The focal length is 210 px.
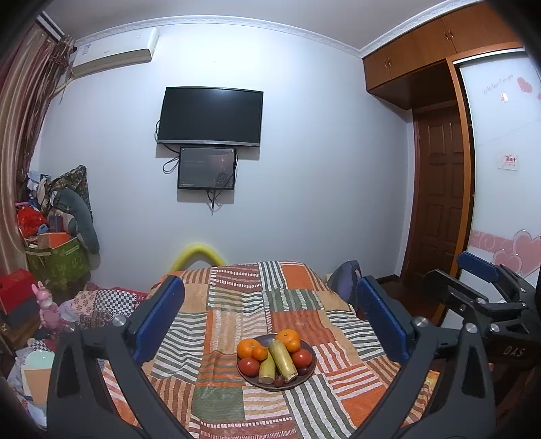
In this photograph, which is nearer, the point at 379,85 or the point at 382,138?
the point at 379,85

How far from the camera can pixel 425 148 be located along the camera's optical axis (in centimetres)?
163.4

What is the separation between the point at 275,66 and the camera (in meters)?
1.362

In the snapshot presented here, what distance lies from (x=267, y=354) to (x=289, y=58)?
1935mm

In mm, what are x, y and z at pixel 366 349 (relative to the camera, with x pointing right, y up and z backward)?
(258, -359, -441)

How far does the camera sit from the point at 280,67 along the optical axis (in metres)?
1.372

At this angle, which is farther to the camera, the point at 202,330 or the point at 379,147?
the point at 379,147

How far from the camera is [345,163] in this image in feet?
5.459

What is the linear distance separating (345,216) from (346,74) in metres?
1.360

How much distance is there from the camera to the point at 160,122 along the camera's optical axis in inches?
45.53

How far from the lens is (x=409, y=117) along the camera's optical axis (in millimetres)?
1749

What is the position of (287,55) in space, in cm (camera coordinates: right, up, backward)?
(13.3, 137.5, -136.5)

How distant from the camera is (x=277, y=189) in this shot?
1535 mm

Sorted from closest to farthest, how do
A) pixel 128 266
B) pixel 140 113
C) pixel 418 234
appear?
pixel 140 113 → pixel 128 266 → pixel 418 234

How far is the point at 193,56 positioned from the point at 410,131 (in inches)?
89.06

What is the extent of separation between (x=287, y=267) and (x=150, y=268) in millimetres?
1091

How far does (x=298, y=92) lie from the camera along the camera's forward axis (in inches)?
57.15
